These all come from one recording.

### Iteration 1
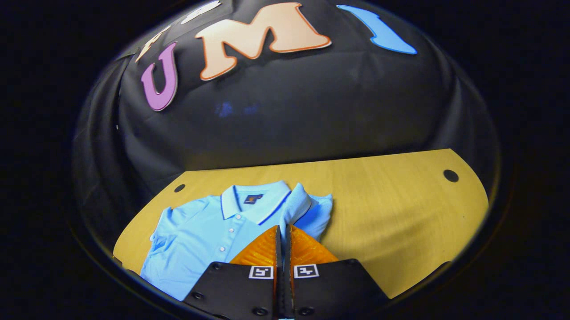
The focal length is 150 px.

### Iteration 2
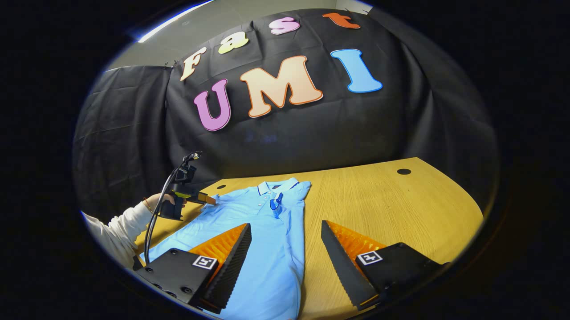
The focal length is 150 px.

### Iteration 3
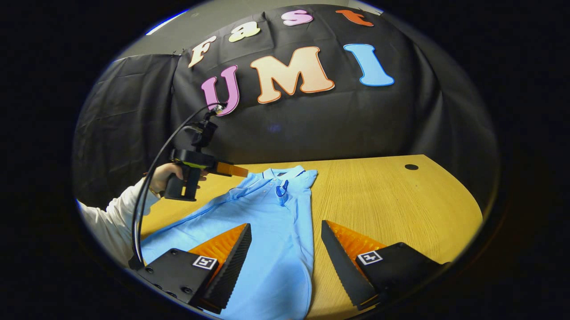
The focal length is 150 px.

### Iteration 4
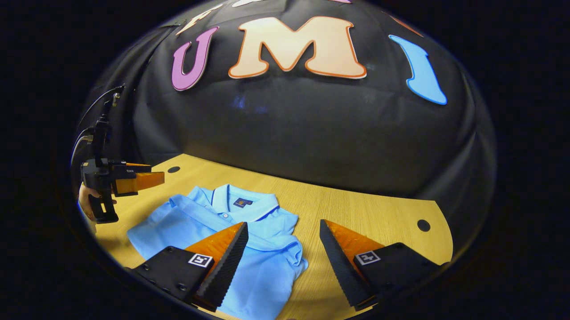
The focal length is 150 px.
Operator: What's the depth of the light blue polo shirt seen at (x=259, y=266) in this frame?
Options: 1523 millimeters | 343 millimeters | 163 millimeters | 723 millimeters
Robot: 163 millimeters
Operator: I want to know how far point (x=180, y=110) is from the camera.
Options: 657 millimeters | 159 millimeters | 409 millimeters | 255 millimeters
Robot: 409 millimeters
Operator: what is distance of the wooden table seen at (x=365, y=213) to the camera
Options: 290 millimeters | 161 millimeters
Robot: 290 millimeters
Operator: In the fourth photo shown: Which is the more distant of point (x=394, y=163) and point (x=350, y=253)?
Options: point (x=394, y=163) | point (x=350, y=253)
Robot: point (x=394, y=163)
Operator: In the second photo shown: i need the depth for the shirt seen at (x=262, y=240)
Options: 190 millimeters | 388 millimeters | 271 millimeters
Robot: 271 millimeters
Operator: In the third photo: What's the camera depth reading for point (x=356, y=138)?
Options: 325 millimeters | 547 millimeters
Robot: 547 millimeters
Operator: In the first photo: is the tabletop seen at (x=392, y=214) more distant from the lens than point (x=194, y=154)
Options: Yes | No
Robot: No
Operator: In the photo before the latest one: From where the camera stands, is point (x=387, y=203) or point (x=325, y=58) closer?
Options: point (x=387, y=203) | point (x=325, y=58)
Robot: point (x=387, y=203)
